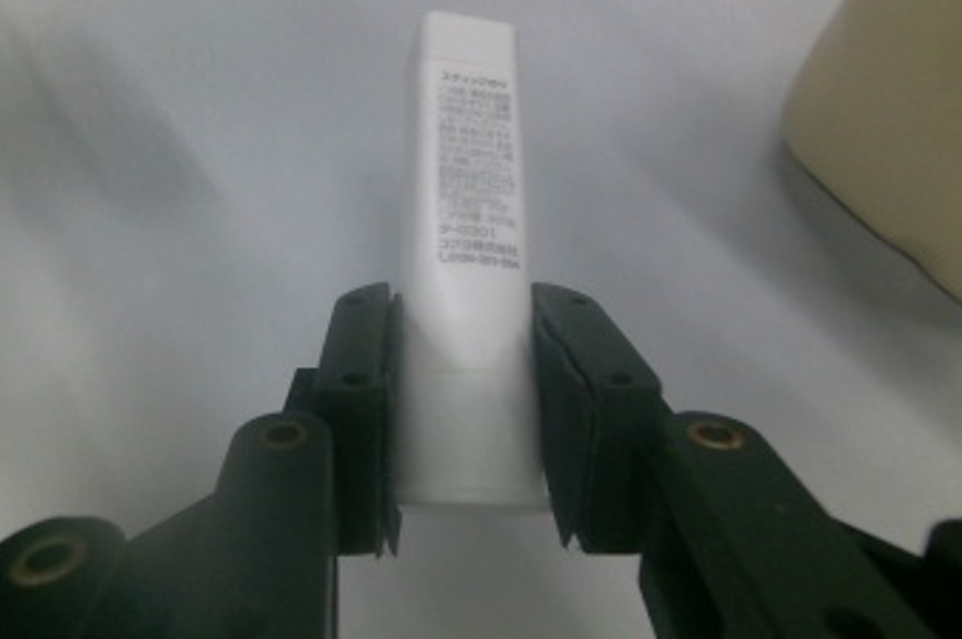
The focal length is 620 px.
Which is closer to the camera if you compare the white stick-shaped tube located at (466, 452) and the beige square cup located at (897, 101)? white stick-shaped tube
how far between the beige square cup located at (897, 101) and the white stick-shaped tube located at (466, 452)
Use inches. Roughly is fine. 5
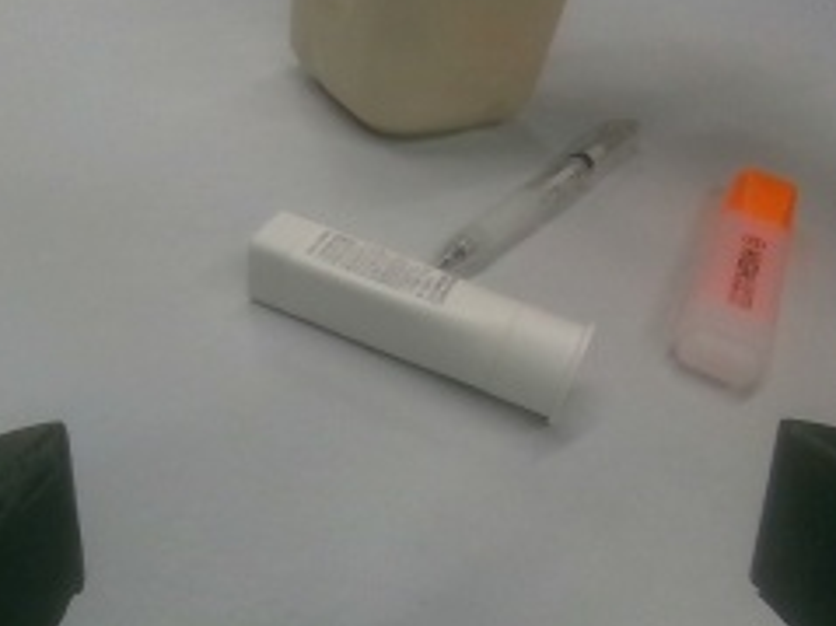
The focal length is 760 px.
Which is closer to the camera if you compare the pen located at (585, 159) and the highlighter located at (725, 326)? highlighter
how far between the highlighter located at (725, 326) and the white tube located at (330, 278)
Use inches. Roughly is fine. 4
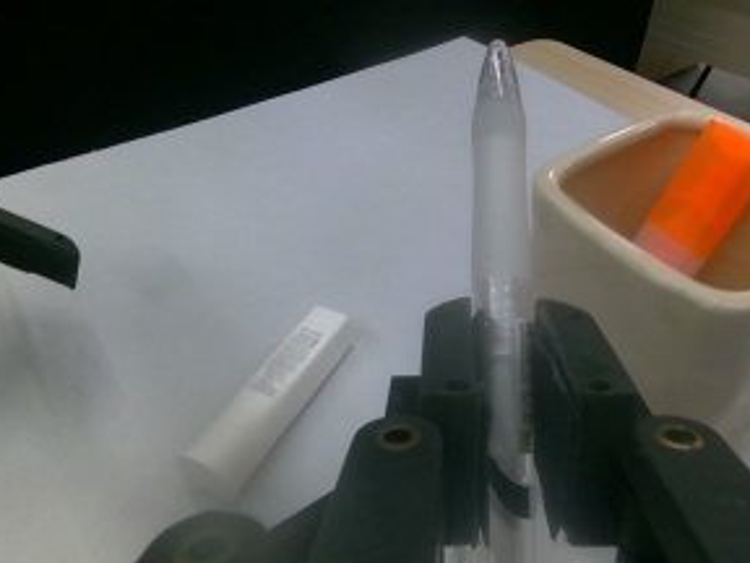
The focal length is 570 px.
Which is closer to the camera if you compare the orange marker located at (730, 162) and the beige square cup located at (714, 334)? beige square cup
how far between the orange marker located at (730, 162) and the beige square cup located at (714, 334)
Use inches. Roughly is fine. 3
